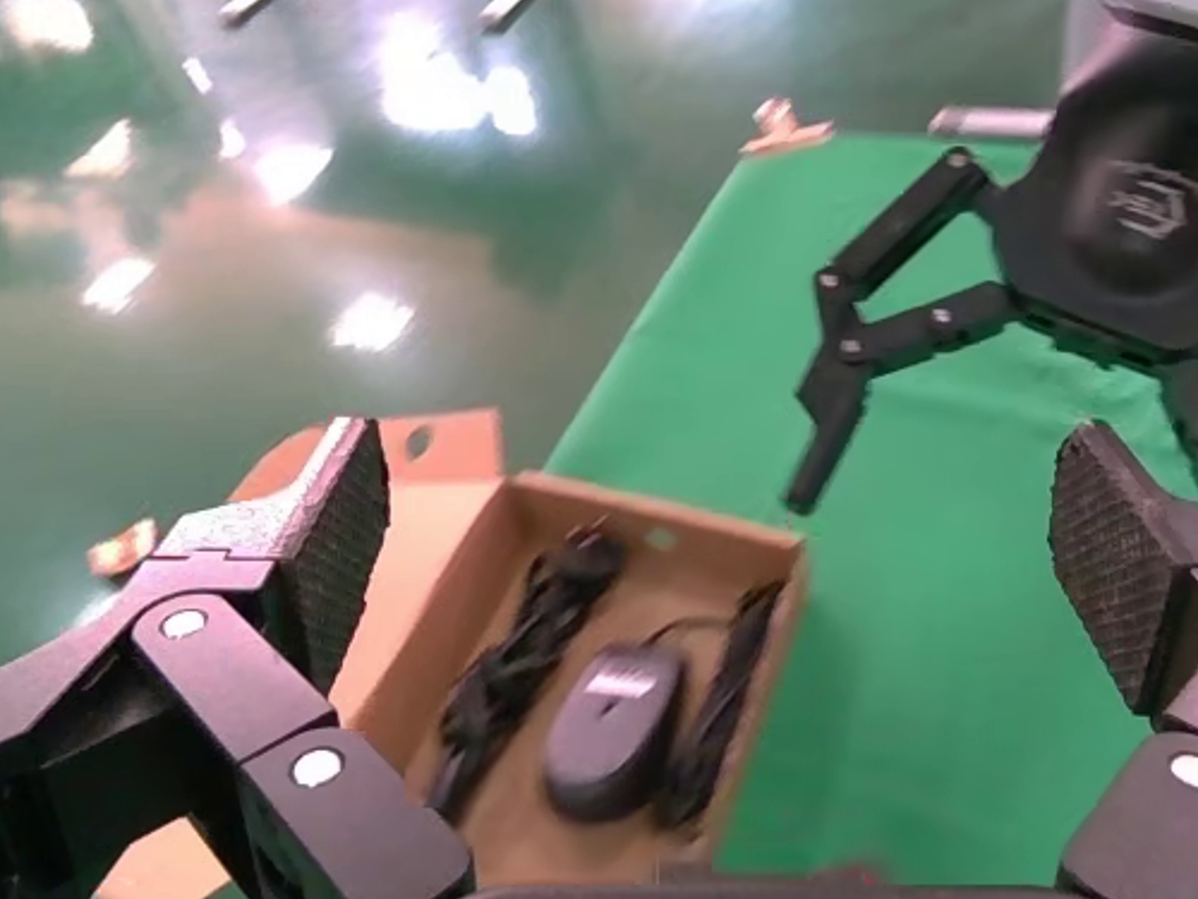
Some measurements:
Q1. What is the longest measurement of the mouse seen at [609, 729]? Roughly is fine.
A1. It's 3 inches long.

Q2. Is the mouse seen at [609, 729] small enough across to fit a 4 inches opening? Reply YES or NO.
A2. YES

